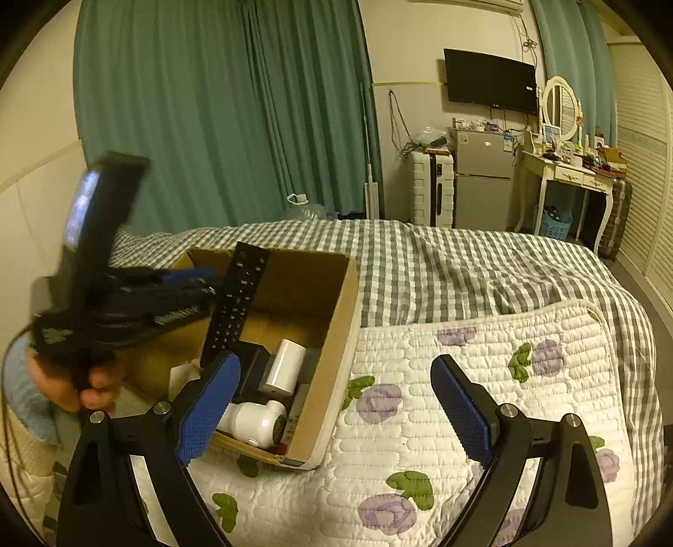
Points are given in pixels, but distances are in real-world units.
Q: Compute the norm of the vector from the spot at pixel (535, 168) to the spot at pixel (326, 109).
A: 63.7 inches
Q: Give me the depth of the white bottle at (253, 419). Answer can't see it if you can't see it.
A: 7.8 inches
Q: Can you see the white floral quilt?
A: yes
Q: Where along the depth axis is the spot at pixel (435, 139), counting from the camera?
A: 53.2 inches
Q: Locate a white cylinder with one point. Answer can't see it if you can't see it.
A: (286, 366)
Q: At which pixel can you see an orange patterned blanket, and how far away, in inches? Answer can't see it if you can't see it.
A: can't see it
